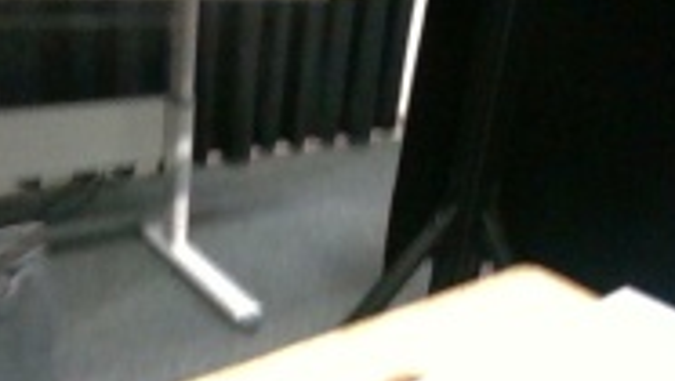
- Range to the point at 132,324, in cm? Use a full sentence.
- The point at 132,324 has a depth from the camera of 162.0 centimeters.
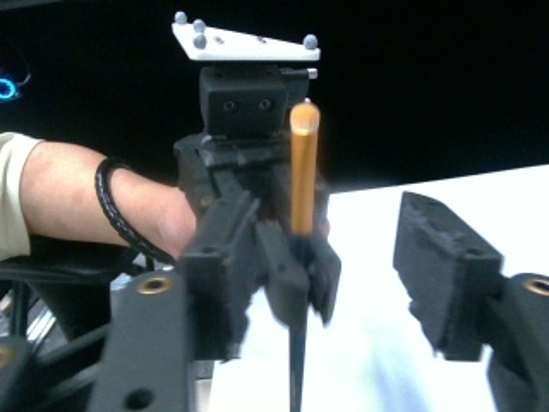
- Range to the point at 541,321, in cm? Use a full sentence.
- The point at 541,321 has a depth from the camera of 5.9 centimeters.
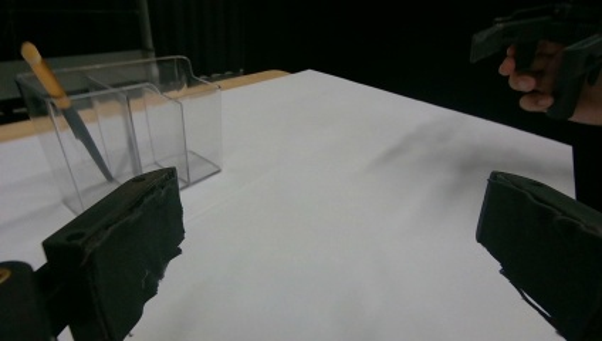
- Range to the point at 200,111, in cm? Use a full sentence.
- The point at 200,111 has a depth from the camera of 26.1 centimeters.
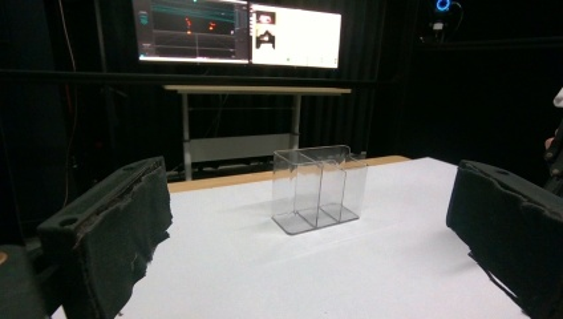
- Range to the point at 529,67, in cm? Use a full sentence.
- The point at 529,67 has a depth from the camera of 112.6 centimeters.
